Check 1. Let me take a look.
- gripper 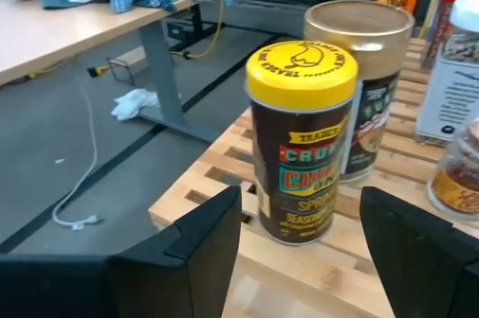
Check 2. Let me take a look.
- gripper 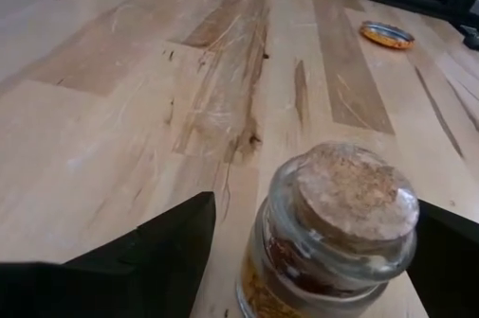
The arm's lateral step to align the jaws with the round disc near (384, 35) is 117 millimetres to the right.
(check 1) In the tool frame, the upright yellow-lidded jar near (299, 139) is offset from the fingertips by 5 millimetres to the right, 12 millimetres up and 36 millimetres forward.
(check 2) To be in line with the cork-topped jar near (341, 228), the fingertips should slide 7 millimetres to the right.
